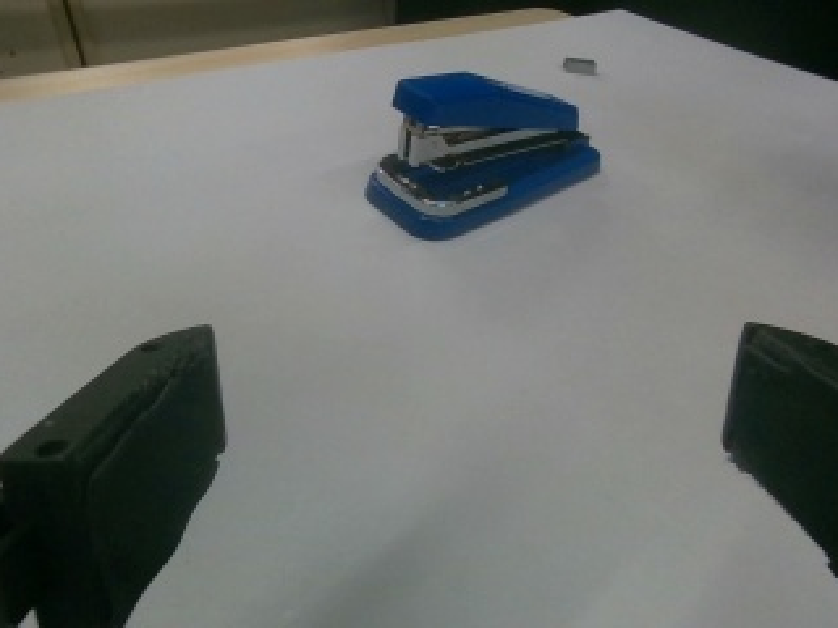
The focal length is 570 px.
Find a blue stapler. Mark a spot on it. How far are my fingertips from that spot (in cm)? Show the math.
Where the fingertips would meet: at (462, 352), depth ≈ 11.4 cm
Blue stapler: at (496, 150), depth ≈ 27.7 cm
Forward = object depth − fingertip depth = 27.7 − 11.4 = 16.3 cm
Right of the fingertips ≈ 3.0 cm
Down from the fingertips ≈ -8.8 cm
Total distance = √(forward² + right² + down²) = √(16.3² + 3.0² + (-8.8)²) = 18.8 cm
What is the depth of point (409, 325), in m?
0.22
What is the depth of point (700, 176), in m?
0.33
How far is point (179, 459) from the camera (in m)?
0.07
